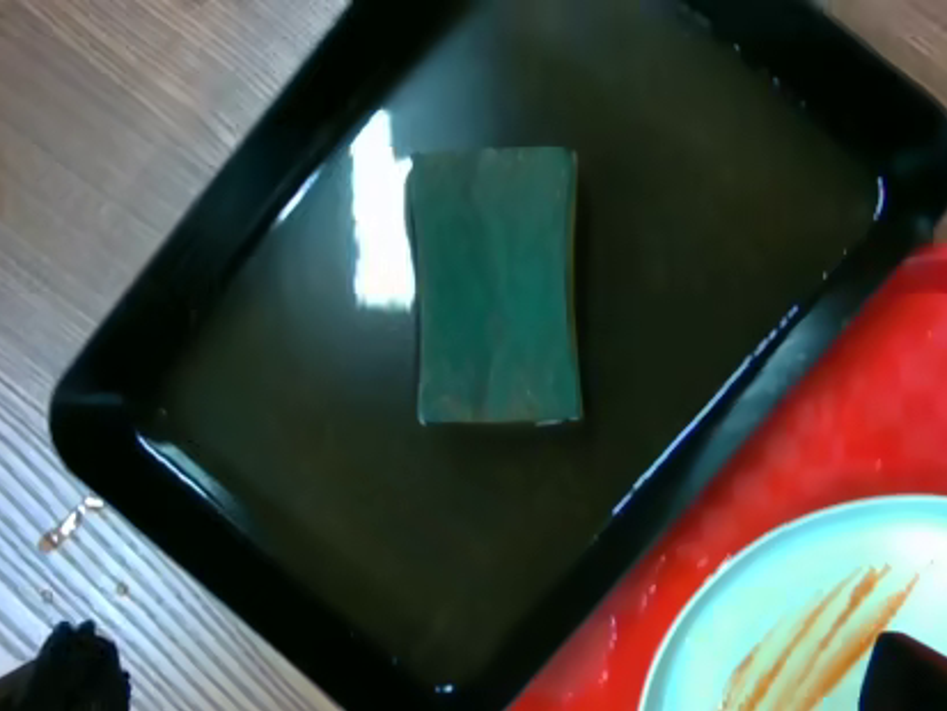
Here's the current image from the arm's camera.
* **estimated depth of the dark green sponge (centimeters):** 25.1
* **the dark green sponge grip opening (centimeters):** 5.2
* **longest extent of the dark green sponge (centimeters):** 9.3
